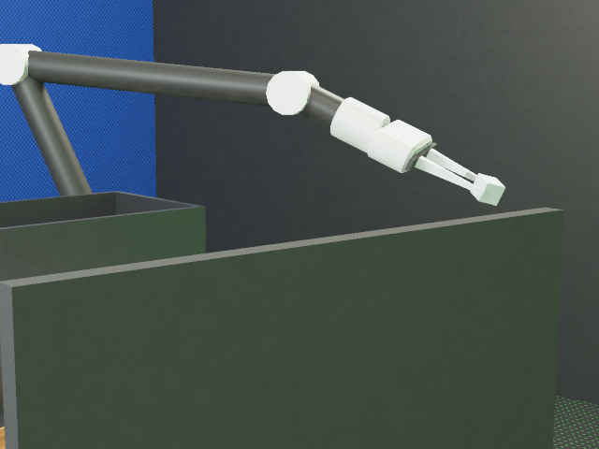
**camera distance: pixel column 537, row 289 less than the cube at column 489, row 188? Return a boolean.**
True

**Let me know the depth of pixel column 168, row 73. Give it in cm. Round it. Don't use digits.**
One hundred forty-one centimetres.

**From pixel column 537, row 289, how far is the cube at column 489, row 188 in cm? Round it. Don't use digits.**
Thirty-nine centimetres.

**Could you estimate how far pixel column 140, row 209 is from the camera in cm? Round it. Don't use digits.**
One hundred thirty-seven centimetres.

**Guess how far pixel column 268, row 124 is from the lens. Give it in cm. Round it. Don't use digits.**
Four hundred eighty-six centimetres.

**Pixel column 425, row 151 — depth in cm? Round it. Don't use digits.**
One hundred thirty-five centimetres.

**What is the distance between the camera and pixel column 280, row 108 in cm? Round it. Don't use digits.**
One hundred thirty-six centimetres.

